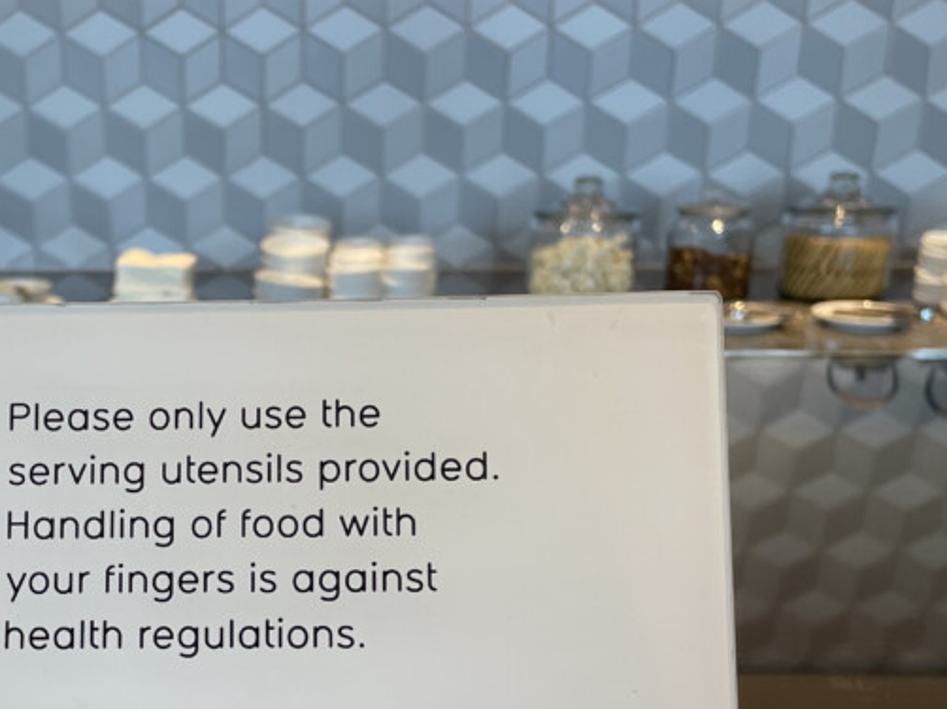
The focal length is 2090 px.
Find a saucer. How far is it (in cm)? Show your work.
Location: (866, 317)
Endpoints: (810, 315), (923, 319)
Size in the image = √((923 - 810)² + (319 - 315)²) = 113 px
Actual size ≈ 13.0 cm
Depth = focal length · actual size / size in the image = 2090 · 13.0 / 113 = 240.4 cm
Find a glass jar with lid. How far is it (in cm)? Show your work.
Location: (838, 244)
Endpoints: (800, 298), (866, 198)
Size in the image = √((866 - 800)² + (298 - 198)²) = 120 px
Actual size ≈ 14.8 cm
Depth = focal length · actual size / size in the image = 2090 · 14.8 / 120 = 257.8 cm
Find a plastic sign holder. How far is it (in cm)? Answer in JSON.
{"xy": [325, 613], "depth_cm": 63.3}
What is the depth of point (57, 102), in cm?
277.3
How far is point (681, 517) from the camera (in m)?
0.631
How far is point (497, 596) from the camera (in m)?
0.632
